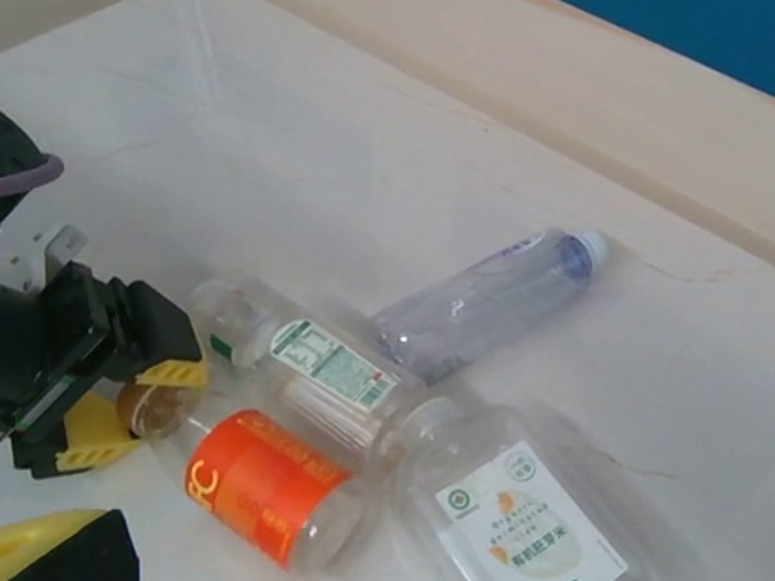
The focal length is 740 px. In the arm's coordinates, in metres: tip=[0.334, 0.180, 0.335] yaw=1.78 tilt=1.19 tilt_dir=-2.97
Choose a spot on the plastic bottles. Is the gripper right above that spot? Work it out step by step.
Plastic bottles: at (527, 557)
Going straight down, the gripper lands: below the image
Offset right in the image: about 0.046 m
Offset up in the image: about 0.105 m
Image right, in the arm's axes = (cos(yaw), sin(yaw)) = (cos(1.78), sin(1.78)) = (-0.208, 0.978)
Image up, in the arm's axes = (-sin(yaw), cos(yaw)) = (-0.978, -0.208)
Move = offset right * image right + offset up * image up = 0.046 * (-0.208, 0.978) + 0.105 * (-0.978, -0.208) = (-0.112, 0.023) m
Target = tip + move = (0.334, 0.180) + (-0.112, 0.023) = (0.222, 0.203) m
Distance to move = sqrt((-0.112)^2 + 0.023^2) = 0.114 m
Lined up (within 0.02 m)? 0.114 >= 0.02, so no
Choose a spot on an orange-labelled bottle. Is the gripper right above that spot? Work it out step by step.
Orange-labelled bottle: at (263, 489)
Going straight down, the gripper lands: below the image
Offset right in the image: about -0.088 m
Offset up in the image: about 0.127 m
Image right, in the arm's axes = (cos(yaw), sin(yaw)) = (cos(1.78), sin(1.78)) = (-0.208, 0.978)
Image up, in the arm's axes = (-sin(yaw), cos(yaw)) = (-0.978, -0.208)
Move = offset right * image right + offset up * image up = -0.088 * (-0.208, 0.978) + 0.127 * (-0.978, -0.208) = (-0.106, -0.112) m
Target = tip + move = (0.334, 0.180) + (-0.106, -0.112) = (0.228, 0.068) m
Distance to move = sqrt((-0.106)^2 + (-0.112)^2) = 0.154 m
Lined up (within 0.02 m)? 0.154 >= 0.02, so no
